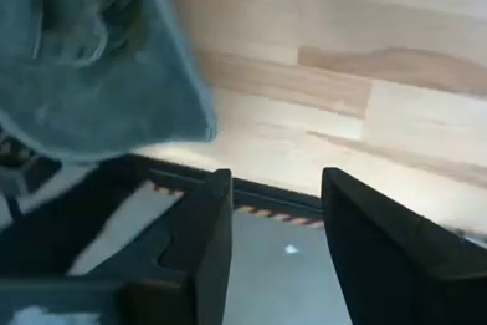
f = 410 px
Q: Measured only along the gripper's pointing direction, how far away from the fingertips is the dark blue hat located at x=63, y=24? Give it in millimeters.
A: 165
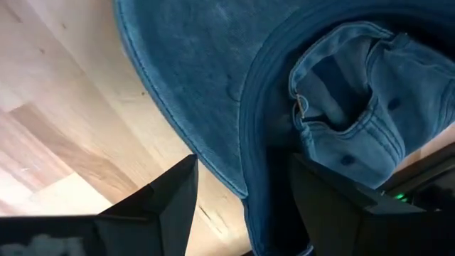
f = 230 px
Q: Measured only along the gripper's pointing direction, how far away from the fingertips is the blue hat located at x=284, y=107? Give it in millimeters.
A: 49
